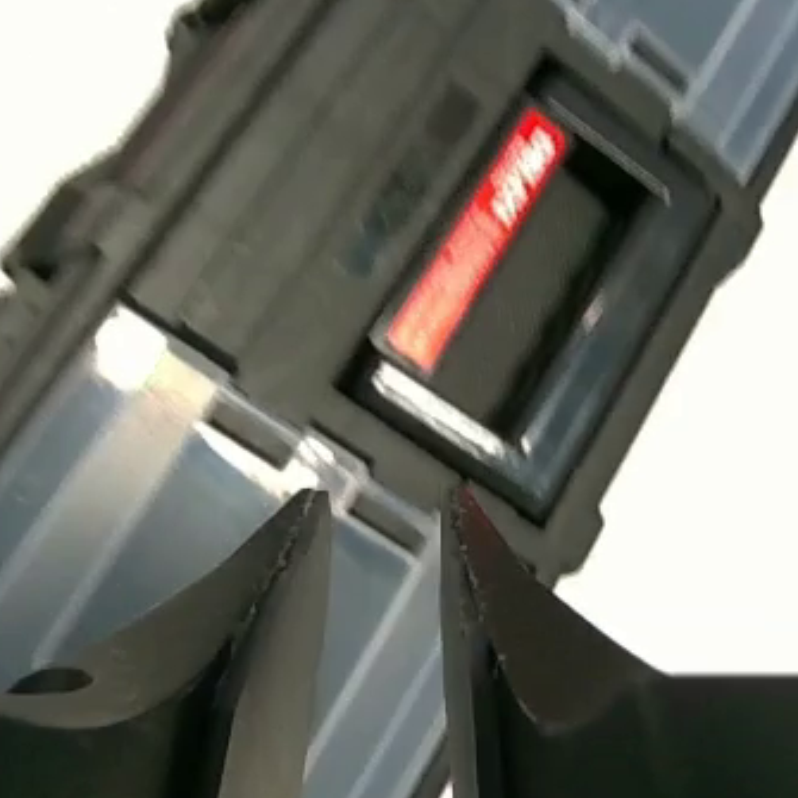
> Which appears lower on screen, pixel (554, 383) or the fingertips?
In the image, the fingertips appear lower than pixel (554, 383).
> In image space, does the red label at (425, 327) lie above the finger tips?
Yes.
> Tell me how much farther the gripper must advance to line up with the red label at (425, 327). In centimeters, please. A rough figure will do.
I'd say 11 cm.
